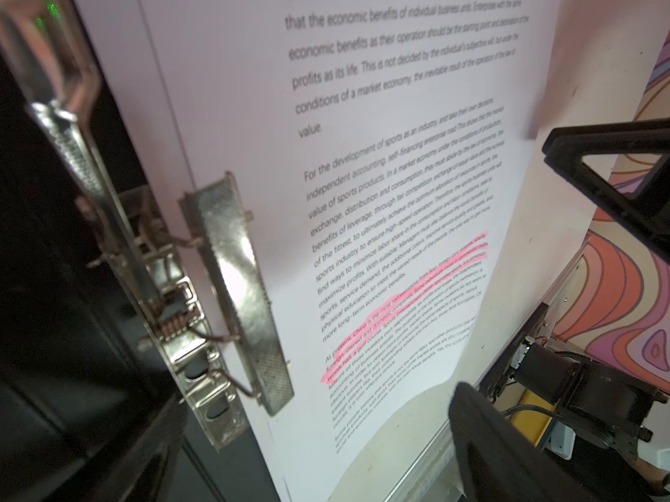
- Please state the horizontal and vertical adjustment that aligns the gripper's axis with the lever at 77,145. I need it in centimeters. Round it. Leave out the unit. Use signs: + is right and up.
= [-4, 8]
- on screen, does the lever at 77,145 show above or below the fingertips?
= above
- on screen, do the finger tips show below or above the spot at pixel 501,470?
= above
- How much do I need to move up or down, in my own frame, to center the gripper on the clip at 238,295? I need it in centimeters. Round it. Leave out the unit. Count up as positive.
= 4
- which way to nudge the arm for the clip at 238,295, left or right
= left
